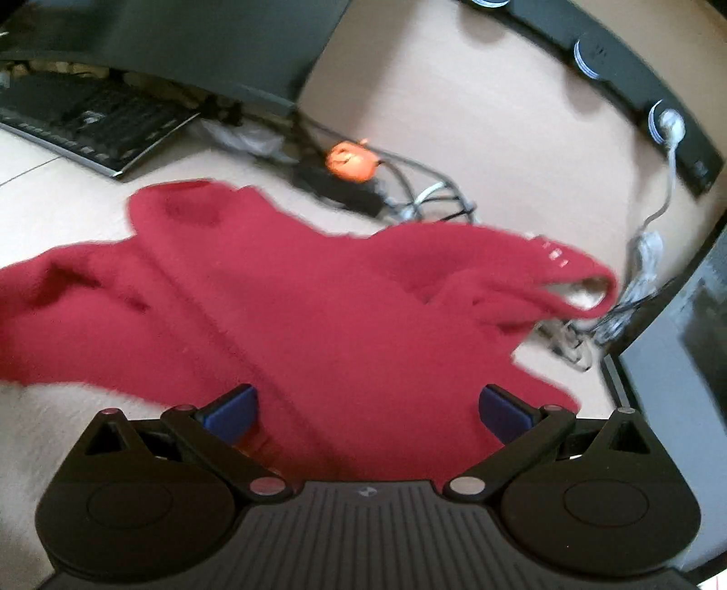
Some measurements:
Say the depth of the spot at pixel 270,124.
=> Approximately 37.9cm.
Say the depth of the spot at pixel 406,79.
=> Approximately 33.3cm.
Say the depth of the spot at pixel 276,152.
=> Approximately 38.9cm.
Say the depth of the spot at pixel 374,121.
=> Approximately 37.5cm.
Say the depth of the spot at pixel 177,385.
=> Approximately 13.7cm.
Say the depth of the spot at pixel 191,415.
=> Approximately 9.0cm.
